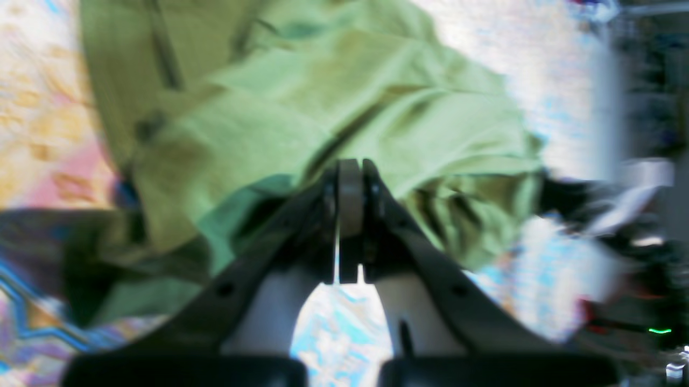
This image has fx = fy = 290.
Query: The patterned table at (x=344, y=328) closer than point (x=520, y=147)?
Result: yes
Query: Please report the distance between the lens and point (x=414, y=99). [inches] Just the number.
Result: 9.1
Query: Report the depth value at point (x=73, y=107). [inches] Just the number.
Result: 5.7
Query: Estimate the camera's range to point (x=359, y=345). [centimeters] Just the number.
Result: 25.3
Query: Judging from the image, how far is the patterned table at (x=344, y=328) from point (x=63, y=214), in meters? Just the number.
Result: 0.199
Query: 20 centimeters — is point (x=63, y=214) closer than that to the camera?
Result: yes
